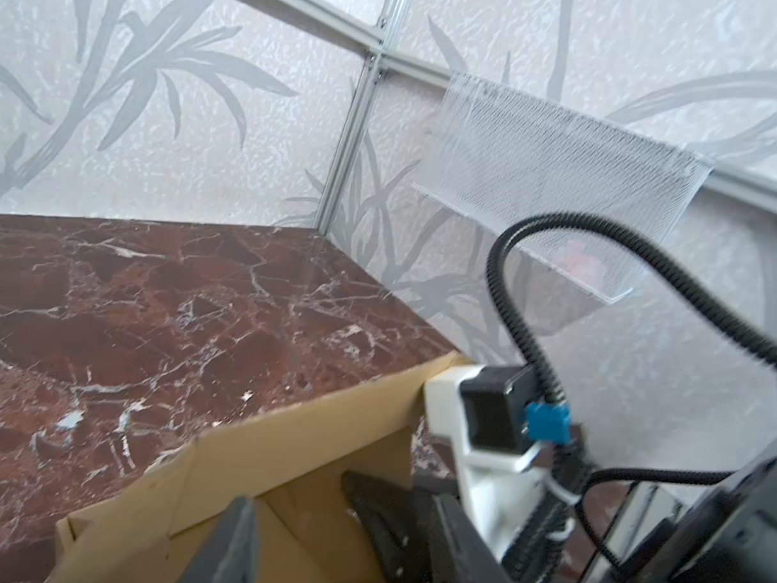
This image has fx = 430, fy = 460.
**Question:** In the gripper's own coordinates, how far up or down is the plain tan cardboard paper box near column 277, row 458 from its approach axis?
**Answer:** Down: 55 mm

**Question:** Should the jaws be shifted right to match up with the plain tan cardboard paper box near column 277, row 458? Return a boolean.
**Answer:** False

